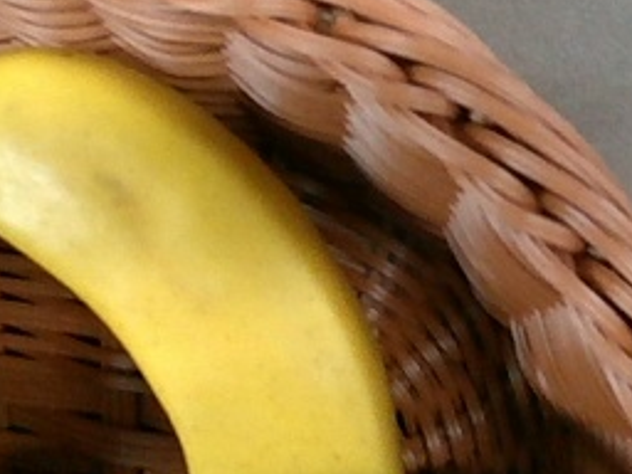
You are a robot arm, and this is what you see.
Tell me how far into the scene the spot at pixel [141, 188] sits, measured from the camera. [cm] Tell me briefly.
15.1 centimeters.
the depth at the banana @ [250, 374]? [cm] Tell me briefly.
Maybe 15.2 centimeters.
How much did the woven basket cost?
I can't tell the basket's price from a photo.
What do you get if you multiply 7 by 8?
Seven times eight is 56.
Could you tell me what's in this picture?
A close-up of part of a curved yellow banana lying in a brown woven wicker basket with a braided rim, with a plain grey surface in the upper right corner.
